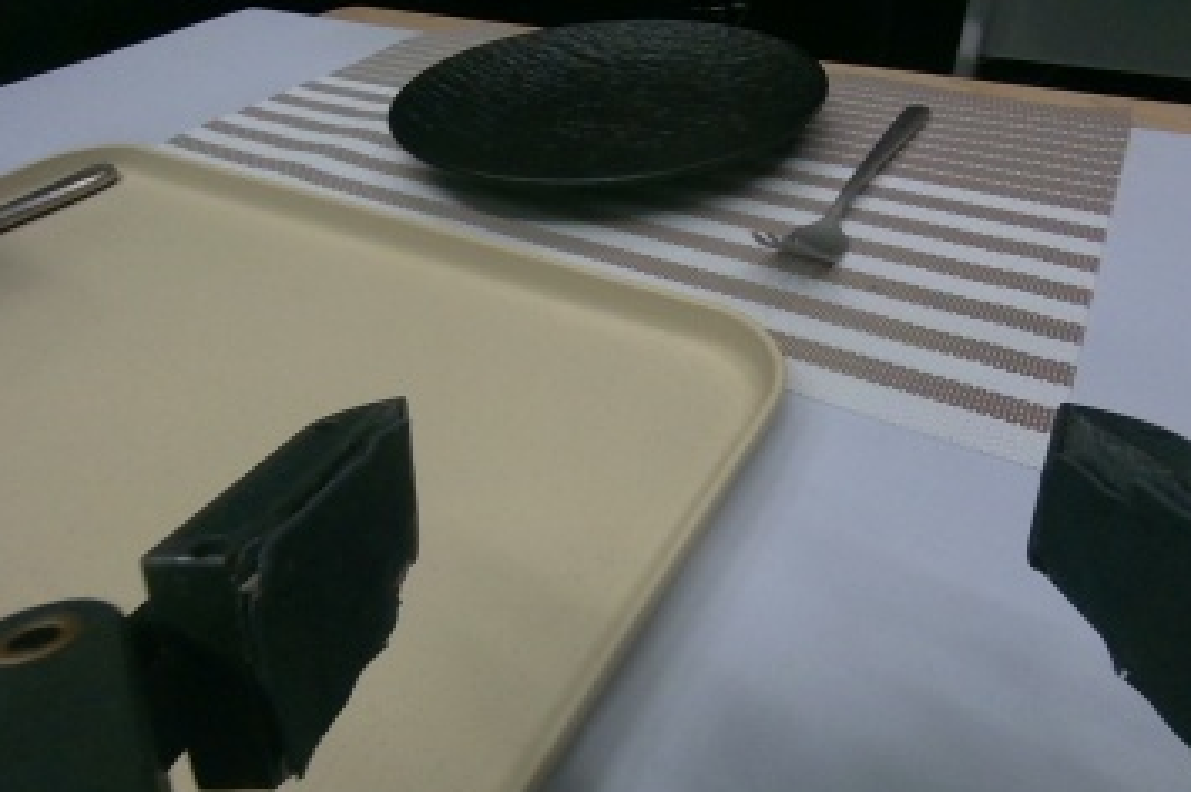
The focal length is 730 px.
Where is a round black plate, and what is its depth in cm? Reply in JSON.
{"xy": [608, 102], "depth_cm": 37.4}
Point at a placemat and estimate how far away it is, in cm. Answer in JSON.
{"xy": [930, 333], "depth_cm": 23.4}
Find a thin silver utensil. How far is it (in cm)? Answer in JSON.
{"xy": [816, 239], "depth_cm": 27.3}
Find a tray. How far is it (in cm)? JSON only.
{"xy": [213, 307], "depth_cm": 26.5}
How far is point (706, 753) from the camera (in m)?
0.14
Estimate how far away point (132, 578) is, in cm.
17.7
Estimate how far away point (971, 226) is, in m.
0.28
